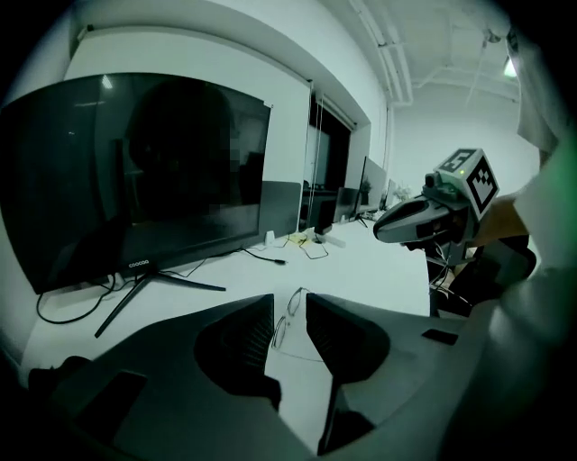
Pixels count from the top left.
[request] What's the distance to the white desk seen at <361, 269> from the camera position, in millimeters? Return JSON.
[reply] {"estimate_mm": 441}
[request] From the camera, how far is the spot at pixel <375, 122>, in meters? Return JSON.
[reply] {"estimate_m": 1.28}
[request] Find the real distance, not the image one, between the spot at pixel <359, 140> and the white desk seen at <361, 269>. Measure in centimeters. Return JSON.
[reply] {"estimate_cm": 157}
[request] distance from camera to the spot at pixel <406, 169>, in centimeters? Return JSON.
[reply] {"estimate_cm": 191}
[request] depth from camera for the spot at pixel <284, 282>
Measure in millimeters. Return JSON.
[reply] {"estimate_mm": 368}
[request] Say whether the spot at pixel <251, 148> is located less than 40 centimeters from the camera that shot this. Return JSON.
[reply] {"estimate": true}
